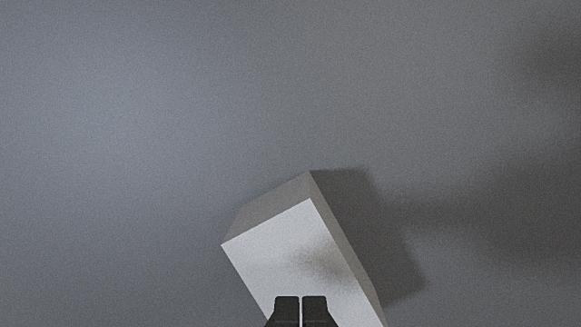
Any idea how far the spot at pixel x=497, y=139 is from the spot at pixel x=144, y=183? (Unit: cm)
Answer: ~22.2 centimeters
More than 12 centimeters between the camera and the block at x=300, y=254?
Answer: Yes
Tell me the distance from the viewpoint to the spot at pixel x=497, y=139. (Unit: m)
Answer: ~0.217 meters
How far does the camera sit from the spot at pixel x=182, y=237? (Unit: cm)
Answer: ~23.7 centimeters
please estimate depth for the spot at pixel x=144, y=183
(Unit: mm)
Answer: ~231 millimeters
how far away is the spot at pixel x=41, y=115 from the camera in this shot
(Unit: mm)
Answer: ~225 millimeters
